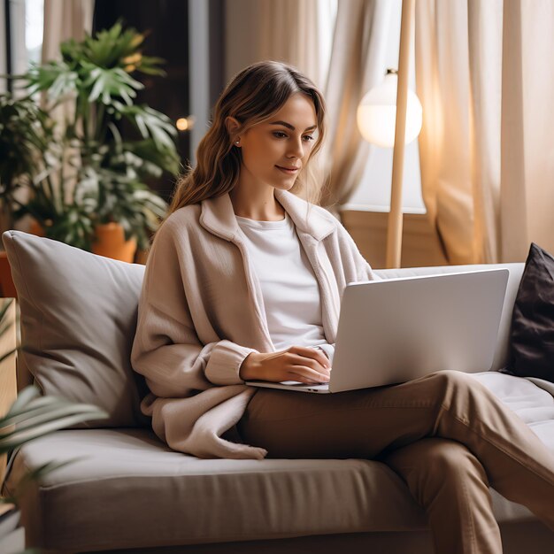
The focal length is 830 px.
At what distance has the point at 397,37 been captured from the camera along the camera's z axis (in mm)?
3969

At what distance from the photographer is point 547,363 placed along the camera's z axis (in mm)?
2154

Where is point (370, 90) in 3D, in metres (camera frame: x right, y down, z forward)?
(0.38, -0.77, 3.40)

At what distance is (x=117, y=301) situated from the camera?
1919 mm

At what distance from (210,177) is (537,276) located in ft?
3.11

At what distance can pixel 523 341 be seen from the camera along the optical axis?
2.22 metres

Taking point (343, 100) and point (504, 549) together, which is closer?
point (504, 549)

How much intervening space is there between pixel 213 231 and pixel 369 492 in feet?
2.21

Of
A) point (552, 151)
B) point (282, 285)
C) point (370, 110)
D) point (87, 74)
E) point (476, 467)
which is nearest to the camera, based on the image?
point (476, 467)

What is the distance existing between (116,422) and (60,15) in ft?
13.9

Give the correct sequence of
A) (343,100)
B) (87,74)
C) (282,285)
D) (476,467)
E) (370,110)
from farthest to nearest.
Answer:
(87,74)
(343,100)
(370,110)
(282,285)
(476,467)

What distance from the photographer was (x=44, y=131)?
15.7ft

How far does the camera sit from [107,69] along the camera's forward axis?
196 inches

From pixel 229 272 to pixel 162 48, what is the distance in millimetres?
3965

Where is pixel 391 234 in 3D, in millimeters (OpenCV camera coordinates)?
(447, -164, 3219)

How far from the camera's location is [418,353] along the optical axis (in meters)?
1.62

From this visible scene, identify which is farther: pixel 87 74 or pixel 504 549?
pixel 87 74

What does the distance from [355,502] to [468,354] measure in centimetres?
40

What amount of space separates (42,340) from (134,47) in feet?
11.7

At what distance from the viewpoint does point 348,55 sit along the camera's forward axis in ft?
12.8

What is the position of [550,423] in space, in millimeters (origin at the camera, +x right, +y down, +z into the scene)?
(627, 335, 1890)

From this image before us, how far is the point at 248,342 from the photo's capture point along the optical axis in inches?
71.1

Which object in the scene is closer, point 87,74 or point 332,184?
point 332,184
